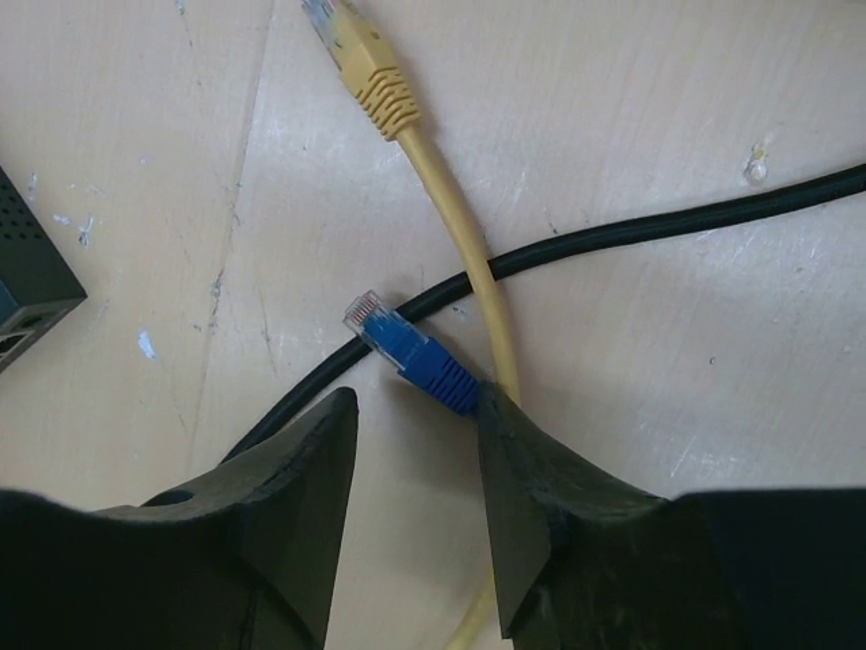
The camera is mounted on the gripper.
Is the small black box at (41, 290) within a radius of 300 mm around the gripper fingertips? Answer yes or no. yes
